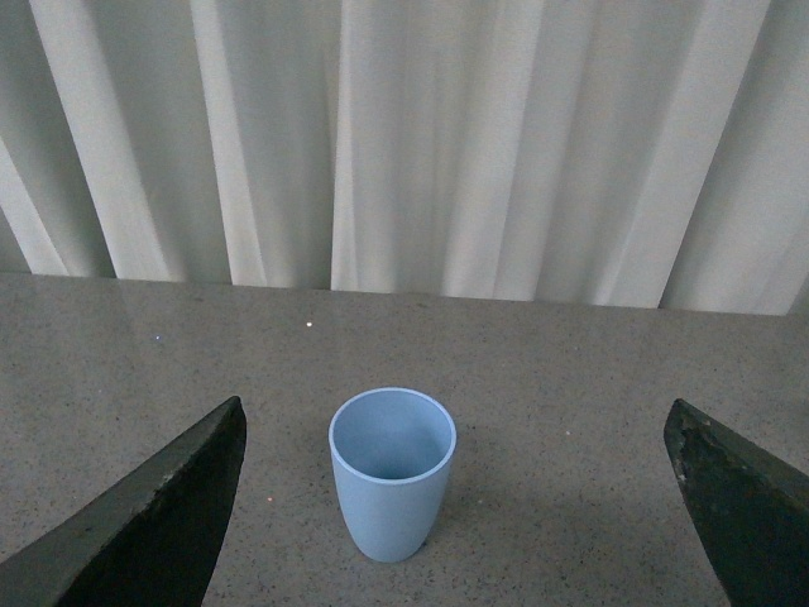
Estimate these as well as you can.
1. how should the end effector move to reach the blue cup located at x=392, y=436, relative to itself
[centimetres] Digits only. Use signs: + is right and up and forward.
(-1.7, -19.5, 19.6)
